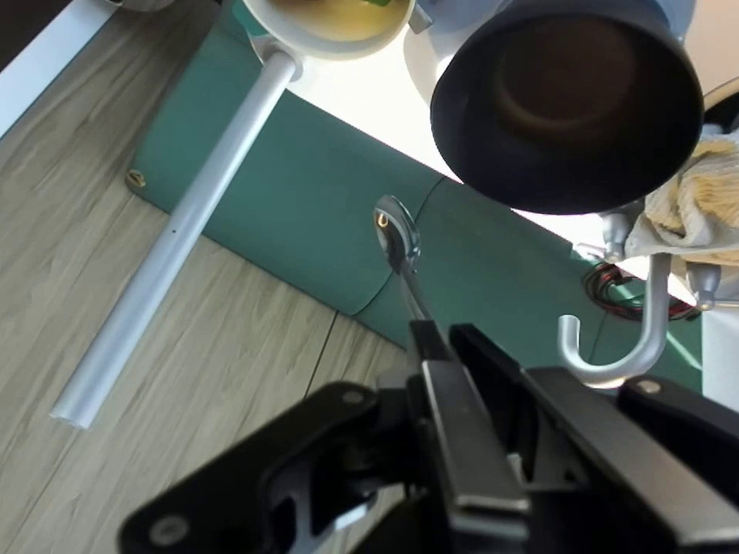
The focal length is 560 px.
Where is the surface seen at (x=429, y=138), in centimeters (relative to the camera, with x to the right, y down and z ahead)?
(5.7, -13.3, 54.4)

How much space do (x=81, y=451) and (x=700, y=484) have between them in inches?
54.98

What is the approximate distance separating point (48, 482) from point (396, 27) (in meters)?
1.25

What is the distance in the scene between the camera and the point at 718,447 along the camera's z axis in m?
0.11

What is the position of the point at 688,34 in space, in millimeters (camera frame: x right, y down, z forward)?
(219, -167, 399)

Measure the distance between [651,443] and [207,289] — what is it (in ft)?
4.93

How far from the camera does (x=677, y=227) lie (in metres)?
0.47

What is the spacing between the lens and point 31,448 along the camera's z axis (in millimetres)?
1191

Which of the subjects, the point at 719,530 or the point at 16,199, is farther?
the point at 16,199

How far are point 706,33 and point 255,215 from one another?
1209 millimetres

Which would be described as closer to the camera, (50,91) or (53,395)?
(53,395)

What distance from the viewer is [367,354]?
68.42 inches

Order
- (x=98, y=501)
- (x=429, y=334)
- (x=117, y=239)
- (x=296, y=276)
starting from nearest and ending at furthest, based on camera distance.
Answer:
(x=429, y=334)
(x=98, y=501)
(x=117, y=239)
(x=296, y=276)

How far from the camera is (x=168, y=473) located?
1322 mm

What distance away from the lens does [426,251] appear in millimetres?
1667

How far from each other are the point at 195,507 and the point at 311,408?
0.111 ft

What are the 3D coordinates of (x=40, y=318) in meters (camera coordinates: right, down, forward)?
(-0.759, 0.095, 1.273)

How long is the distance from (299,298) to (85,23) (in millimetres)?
976

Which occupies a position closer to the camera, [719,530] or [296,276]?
[719,530]

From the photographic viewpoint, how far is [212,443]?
1.40 m

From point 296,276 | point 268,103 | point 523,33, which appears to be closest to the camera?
point 523,33

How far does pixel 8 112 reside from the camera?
1.37m

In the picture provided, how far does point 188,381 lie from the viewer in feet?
4.64
